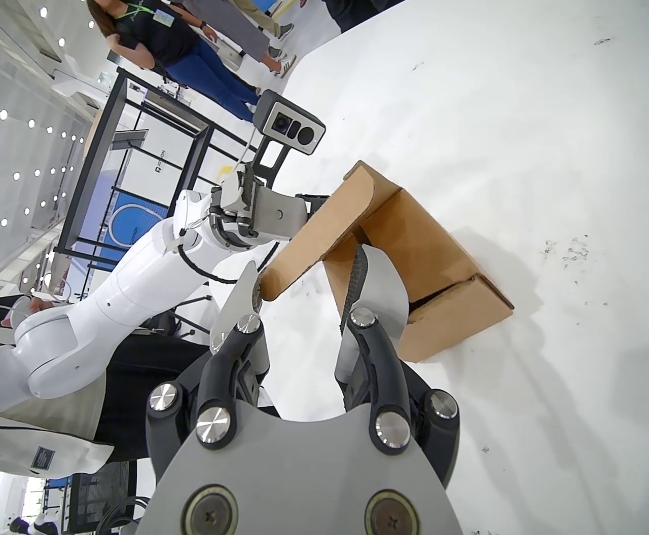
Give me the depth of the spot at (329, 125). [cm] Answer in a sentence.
The photo places the spot at (329, 125) at a depth of 39.4 cm.

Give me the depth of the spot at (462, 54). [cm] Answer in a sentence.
The photo places the spot at (462, 54) at a depth of 23.6 cm.

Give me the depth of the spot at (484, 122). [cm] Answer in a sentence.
The photo places the spot at (484, 122) at a depth of 20.3 cm.

